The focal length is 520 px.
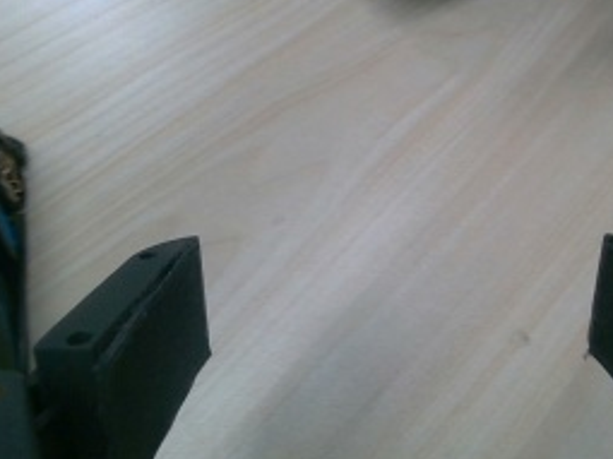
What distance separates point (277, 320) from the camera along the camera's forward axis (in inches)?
6.30

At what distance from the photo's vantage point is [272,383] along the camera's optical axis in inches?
5.95

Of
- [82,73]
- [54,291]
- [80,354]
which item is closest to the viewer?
[80,354]

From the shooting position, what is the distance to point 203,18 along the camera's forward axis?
22.3 centimetres

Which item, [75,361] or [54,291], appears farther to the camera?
[54,291]

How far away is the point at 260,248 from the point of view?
17.1 centimetres

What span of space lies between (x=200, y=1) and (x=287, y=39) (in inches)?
1.71

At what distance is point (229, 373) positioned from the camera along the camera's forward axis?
0.502 feet

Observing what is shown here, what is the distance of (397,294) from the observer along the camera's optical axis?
16.3 centimetres

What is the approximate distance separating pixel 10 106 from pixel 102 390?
172mm

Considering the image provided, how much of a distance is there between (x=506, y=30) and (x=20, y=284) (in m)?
0.206

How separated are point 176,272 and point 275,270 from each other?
8.4 cm

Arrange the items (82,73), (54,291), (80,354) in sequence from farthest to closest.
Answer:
(82,73), (54,291), (80,354)

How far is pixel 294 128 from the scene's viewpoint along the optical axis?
7.65 inches

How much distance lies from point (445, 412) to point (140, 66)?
16.9 cm

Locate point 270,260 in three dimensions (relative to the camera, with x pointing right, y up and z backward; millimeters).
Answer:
(-11, -10, -169)

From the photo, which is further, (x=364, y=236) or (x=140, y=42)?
(x=140, y=42)

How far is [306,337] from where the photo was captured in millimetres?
157

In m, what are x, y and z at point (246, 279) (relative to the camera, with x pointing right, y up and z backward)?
(-0.018, -0.016, -0.166)

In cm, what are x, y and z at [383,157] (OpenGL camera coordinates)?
(2.8, 2.6, -18.7)

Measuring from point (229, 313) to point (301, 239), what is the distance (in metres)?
0.033

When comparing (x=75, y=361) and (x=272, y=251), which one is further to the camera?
(x=272, y=251)

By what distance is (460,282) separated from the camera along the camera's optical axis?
0.164 m
